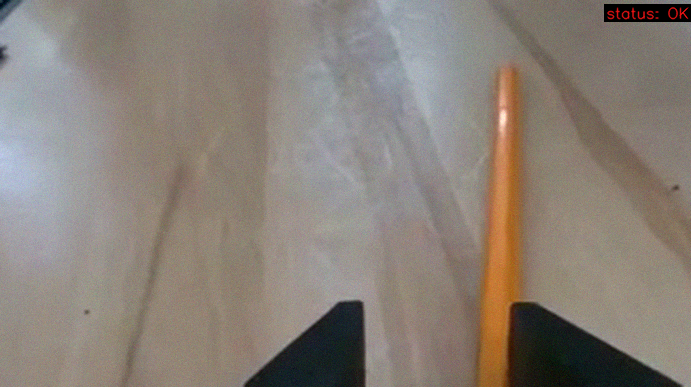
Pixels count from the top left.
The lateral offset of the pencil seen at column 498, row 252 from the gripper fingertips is 1.5 cm to the right.
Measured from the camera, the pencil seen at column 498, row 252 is 13.6 cm away.
